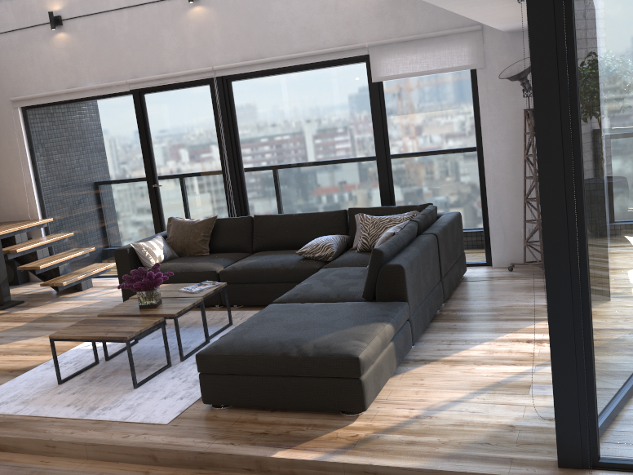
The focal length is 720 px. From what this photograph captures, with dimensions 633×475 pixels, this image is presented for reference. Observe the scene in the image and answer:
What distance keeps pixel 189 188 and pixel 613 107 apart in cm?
558

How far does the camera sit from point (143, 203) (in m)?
7.99

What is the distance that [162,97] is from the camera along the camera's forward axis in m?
7.63

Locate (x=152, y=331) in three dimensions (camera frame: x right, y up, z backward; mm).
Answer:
(-1325, -763, -5870)

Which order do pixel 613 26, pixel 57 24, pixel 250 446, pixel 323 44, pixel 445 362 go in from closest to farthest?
pixel 613 26
pixel 250 446
pixel 445 362
pixel 323 44
pixel 57 24

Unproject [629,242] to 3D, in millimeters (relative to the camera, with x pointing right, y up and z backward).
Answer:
(1225, -21, -2824)

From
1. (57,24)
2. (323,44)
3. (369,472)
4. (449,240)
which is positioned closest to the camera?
(369,472)

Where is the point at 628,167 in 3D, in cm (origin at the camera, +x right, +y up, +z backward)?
(120, 27, -277)

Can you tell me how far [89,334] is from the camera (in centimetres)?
475

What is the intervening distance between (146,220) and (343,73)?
9.14 feet

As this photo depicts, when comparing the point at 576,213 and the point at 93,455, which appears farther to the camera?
the point at 93,455

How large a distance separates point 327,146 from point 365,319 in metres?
3.13

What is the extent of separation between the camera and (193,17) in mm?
7213

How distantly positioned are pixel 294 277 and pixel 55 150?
3846mm

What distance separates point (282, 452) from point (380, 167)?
3.83m

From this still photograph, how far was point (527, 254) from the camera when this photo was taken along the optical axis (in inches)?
255

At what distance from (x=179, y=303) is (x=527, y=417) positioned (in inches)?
106

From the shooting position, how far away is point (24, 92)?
819cm

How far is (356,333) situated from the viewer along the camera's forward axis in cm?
403

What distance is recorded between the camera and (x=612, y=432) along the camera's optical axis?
300cm

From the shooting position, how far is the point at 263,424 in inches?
153

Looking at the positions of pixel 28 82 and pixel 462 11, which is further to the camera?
pixel 28 82

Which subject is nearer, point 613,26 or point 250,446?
point 613,26
